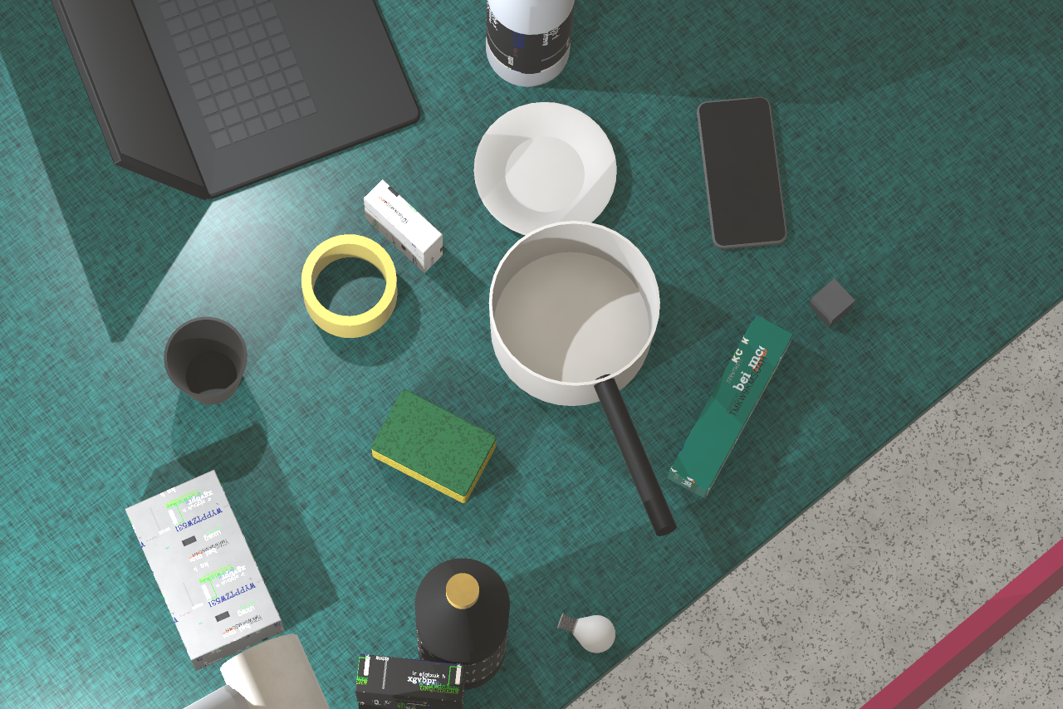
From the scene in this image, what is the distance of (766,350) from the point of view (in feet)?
10.535

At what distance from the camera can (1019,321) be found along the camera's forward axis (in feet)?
10.706

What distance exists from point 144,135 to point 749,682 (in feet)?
3.616

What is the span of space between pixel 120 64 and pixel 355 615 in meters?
0.599

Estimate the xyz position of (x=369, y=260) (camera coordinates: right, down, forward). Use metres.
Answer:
(-0.166, -0.096, 3.257)

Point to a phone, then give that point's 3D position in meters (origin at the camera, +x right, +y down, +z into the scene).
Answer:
[742,173], at (0.217, -0.187, 3.288)

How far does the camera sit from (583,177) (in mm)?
3287

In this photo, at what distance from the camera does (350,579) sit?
10.431 feet

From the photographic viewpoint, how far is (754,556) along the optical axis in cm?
384.7

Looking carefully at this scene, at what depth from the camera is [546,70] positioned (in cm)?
327.7

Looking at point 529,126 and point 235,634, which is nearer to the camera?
point 235,634

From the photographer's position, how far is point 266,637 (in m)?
3.149

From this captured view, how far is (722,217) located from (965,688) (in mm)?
828

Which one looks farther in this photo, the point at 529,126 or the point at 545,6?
the point at 529,126

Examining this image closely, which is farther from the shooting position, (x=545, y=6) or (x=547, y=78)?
(x=547, y=78)

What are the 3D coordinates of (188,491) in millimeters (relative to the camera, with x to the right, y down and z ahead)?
(-337, 134, 3131)

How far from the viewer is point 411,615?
317.2cm

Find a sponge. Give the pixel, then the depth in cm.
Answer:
(433, 446), 317.6 cm

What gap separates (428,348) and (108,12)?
469 millimetres
